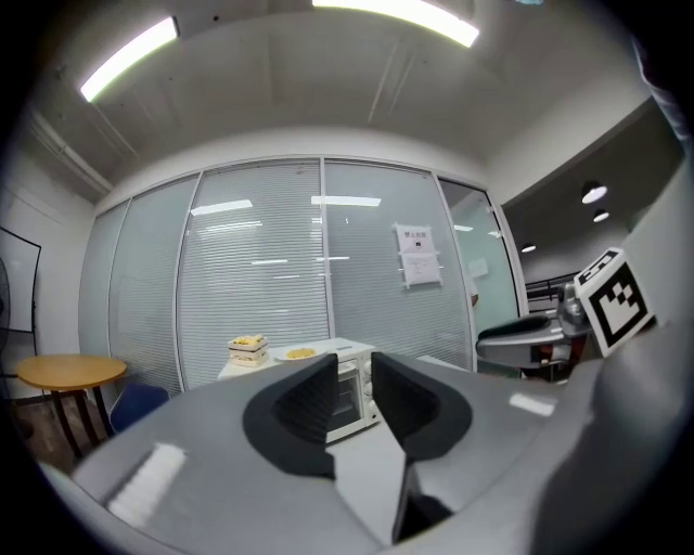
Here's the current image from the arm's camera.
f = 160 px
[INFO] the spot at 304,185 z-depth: 111.6 centimetres
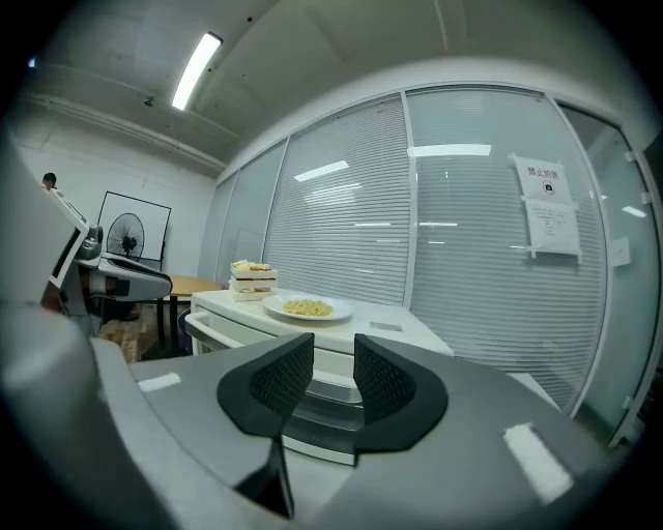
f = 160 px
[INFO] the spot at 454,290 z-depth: 53.4 centimetres
